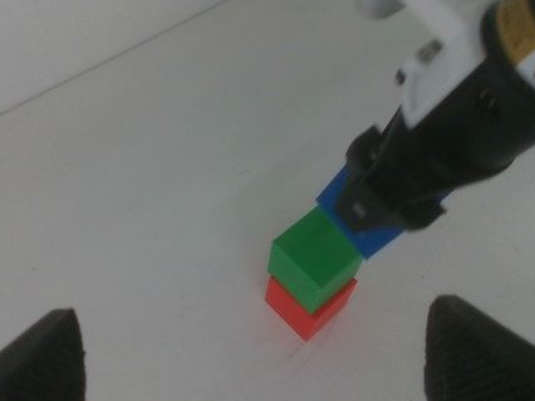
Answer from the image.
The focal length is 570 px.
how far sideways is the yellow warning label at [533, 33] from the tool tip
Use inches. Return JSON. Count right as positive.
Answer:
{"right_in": 3.8}
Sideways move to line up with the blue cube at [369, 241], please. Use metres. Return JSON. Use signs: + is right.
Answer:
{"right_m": 0.071}
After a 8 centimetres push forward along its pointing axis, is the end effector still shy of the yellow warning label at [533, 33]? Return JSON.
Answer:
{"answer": true}
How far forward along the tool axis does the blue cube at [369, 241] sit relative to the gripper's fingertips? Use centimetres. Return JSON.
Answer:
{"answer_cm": 20.1}
